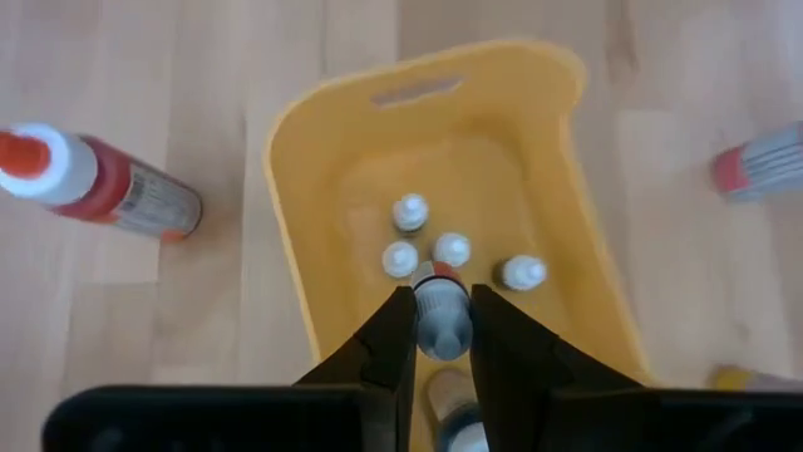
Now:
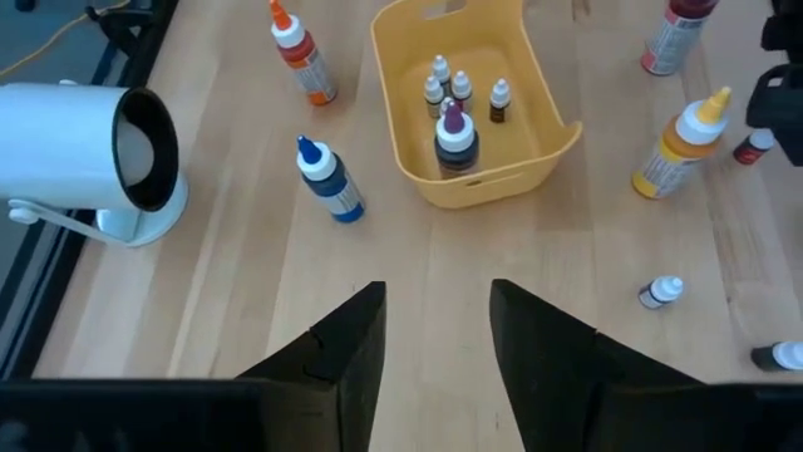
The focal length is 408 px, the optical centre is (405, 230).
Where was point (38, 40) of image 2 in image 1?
out of view
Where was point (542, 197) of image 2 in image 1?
hidden
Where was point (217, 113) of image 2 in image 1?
out of view
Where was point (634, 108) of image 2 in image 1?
[704, 259]
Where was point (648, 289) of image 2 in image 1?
out of view
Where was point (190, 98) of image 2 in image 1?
out of view
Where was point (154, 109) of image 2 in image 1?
out of view
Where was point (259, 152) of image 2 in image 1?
[54, 345]
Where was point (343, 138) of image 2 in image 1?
[228, 314]
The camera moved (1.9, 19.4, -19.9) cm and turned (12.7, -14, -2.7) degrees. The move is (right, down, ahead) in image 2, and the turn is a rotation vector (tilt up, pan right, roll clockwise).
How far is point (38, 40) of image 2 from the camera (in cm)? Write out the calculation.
In image 1: out of view, so can't triangulate
Depth ≈ 210.2 cm
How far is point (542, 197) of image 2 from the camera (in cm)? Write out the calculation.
In image 1: hidden, so can't triangulate
Depth ≈ 37.0 cm
